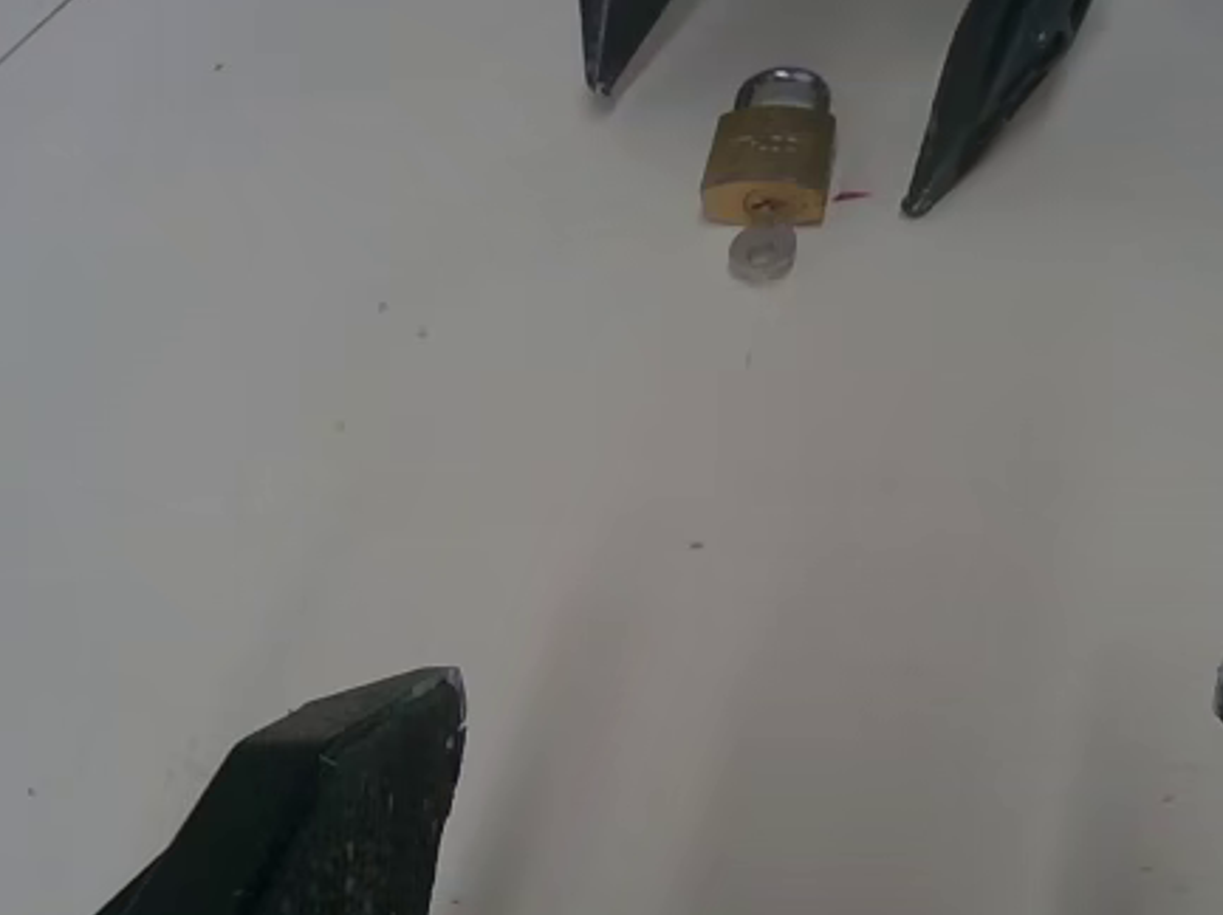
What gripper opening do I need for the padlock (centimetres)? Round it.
2 centimetres.
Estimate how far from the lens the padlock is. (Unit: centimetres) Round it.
20 centimetres.
